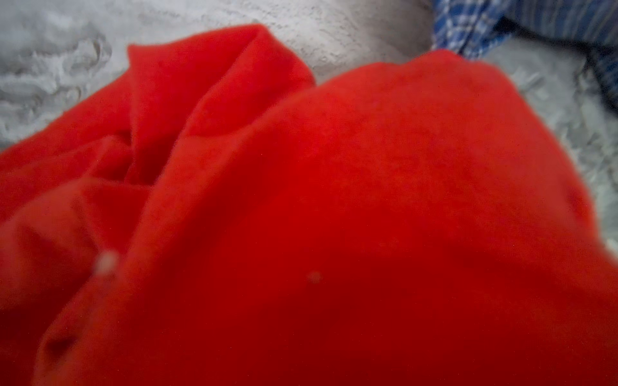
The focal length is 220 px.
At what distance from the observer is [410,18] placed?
122 millimetres

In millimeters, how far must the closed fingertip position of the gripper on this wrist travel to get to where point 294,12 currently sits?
153

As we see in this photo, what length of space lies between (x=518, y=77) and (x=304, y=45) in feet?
0.384

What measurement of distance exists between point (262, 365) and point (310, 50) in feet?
0.440

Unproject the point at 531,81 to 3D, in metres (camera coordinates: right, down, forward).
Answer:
(0.123, -0.059, 0.117)

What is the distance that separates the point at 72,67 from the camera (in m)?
0.121

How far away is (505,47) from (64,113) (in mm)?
241

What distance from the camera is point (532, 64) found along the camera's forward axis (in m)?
0.118

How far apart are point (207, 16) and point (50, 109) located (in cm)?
9.8

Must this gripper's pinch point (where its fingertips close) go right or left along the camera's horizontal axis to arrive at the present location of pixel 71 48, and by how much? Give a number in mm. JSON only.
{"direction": "left", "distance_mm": 130}

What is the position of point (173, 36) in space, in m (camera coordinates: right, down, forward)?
(-0.073, -0.086, 0.122)

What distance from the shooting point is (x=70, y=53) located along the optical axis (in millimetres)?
122

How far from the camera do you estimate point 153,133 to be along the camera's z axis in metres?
0.083

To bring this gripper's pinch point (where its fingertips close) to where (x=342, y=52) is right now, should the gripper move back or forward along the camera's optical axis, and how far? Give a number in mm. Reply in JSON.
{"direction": "forward", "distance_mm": 26}

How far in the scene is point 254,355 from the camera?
1.99 inches

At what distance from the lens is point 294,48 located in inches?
4.77

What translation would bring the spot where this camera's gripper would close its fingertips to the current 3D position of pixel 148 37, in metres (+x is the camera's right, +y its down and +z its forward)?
(-0.086, -0.136, 0.028)

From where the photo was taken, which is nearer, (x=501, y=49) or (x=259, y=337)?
(x=259, y=337)

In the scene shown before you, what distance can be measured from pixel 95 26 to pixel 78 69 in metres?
0.026

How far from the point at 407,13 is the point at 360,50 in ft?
0.111

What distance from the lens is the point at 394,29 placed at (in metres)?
0.121

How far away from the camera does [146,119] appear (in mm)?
82

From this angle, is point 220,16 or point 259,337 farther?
point 220,16

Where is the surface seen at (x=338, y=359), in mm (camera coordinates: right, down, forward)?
(8, 36, 51)
